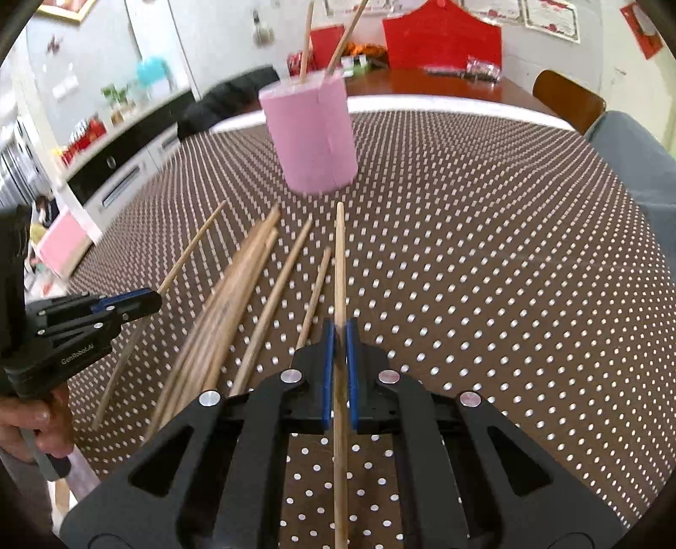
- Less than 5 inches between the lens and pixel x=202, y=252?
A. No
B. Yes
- A
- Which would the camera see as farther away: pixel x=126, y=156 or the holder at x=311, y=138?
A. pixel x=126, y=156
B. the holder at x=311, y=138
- A
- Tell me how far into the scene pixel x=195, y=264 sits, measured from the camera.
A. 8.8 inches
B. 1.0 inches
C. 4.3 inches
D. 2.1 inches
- A
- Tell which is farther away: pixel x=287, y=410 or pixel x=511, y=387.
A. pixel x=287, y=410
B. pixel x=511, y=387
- B
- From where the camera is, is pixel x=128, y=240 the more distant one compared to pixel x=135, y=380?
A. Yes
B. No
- A
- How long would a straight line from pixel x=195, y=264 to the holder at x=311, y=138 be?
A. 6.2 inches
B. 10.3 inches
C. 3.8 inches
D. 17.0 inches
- A
